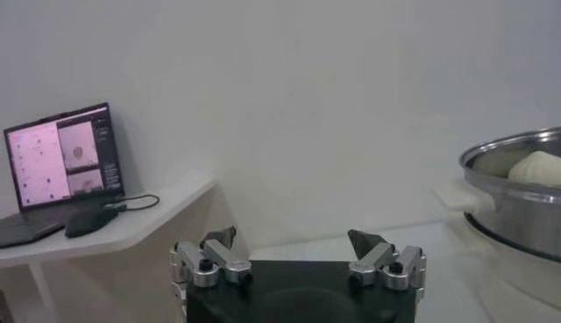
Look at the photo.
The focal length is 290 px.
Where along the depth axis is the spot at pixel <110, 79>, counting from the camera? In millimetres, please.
773 millimetres.
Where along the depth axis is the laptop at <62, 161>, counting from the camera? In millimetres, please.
788 millimetres.
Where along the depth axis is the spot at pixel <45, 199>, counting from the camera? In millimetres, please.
807 millimetres.
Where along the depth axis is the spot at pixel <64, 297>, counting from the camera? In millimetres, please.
935 millimetres.
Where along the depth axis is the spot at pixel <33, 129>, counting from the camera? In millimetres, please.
805 millimetres.
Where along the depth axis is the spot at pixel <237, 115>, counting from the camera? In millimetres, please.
723 millimetres.
